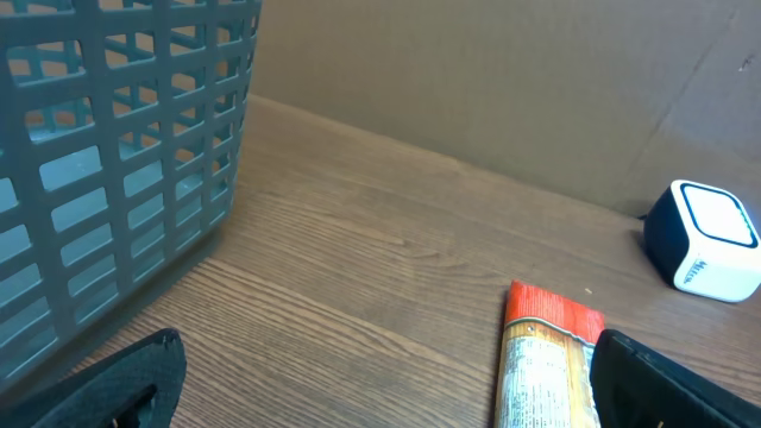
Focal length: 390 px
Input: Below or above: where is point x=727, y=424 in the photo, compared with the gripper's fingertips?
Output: Below
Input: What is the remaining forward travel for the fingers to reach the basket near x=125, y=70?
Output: ~0.112 m
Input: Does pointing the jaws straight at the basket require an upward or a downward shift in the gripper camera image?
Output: Up
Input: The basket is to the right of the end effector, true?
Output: No
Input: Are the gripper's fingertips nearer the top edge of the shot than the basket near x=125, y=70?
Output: No
